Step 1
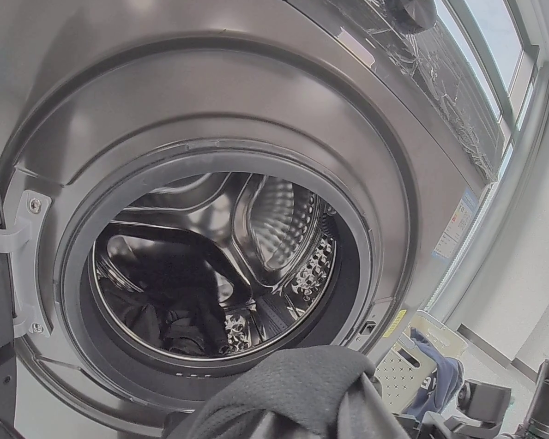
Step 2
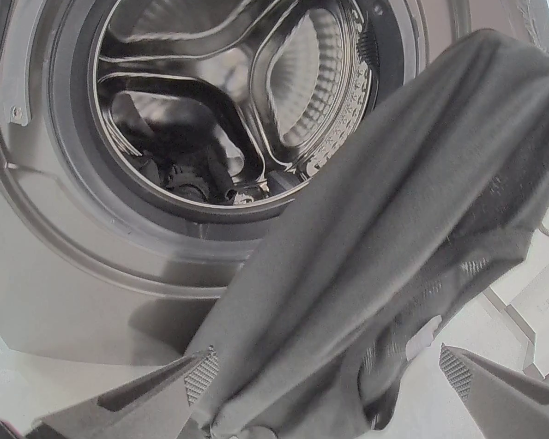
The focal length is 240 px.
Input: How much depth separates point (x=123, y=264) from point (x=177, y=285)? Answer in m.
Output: Roughly 0.041 meters.
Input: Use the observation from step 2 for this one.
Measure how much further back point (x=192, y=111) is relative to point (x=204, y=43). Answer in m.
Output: About 0.087 meters further away.
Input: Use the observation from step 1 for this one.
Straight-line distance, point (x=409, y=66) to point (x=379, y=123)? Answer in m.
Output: Somewhere around 0.061 meters.
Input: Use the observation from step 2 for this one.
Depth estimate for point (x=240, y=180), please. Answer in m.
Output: It's 0.567 meters away.
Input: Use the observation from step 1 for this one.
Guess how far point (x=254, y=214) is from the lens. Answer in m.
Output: Estimated at 0.513 meters.
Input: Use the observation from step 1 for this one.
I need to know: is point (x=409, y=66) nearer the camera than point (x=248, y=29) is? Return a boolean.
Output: false
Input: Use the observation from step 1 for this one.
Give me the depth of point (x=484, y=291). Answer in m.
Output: The depth is 1.578 meters.
